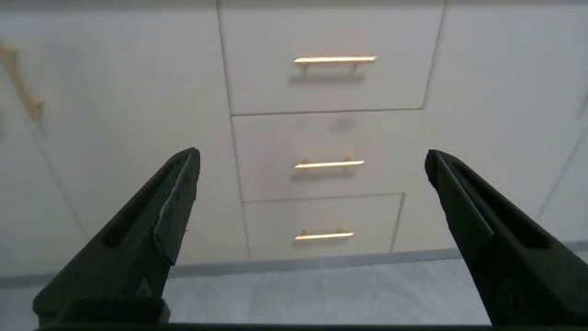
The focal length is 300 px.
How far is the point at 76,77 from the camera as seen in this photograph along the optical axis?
53.9cm

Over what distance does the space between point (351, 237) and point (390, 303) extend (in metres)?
0.192

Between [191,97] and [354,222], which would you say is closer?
[191,97]

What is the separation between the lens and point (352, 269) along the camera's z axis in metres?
0.860

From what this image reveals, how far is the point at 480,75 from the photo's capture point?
0.589 meters

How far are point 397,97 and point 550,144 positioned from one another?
402 mm

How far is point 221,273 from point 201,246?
10.8cm

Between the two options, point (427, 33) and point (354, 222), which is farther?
point (354, 222)

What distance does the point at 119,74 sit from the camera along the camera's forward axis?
541 millimetres

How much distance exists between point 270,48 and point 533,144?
24.80 inches

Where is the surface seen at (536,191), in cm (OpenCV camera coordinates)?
(62.0, 6.9, 76.4)

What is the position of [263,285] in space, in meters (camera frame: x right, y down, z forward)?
(-0.081, 0.332, 0.826)

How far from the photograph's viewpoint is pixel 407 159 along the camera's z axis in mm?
683

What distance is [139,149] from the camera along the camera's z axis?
2.062ft

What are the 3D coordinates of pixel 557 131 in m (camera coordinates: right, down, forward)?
(0.589, -0.074, 0.668)

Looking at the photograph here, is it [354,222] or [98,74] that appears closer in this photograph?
[98,74]

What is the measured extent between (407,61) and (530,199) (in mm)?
538

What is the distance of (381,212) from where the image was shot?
774mm

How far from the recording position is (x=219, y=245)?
31.91 inches

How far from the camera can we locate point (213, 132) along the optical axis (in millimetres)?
618

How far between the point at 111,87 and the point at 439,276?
0.916 metres
